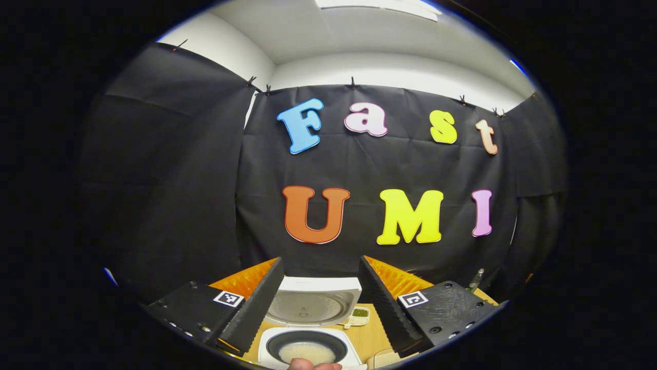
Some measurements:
Need depth of pixel [336, 106] from the camera. I need it in cm.
79.8 centimeters
Give me the range from the camera to pixel [194, 242]. I need it in cm.
48.7 centimeters
Compute the depth of pixel [348, 246] in camera coordinates. I need it in cm.
69.7 centimeters
Depth of pixel [272, 257] from the viewer in cm?
71.4 centimeters
Estimate the camera's range to pixel [395, 174]. I need it in cm.
72.1 centimeters
How far does pixel [419, 142] lie from the point of view of this shot in cm?
71.3 centimeters
How far from the camera would you say pixel [325, 227] is in cm?
72.4 centimeters
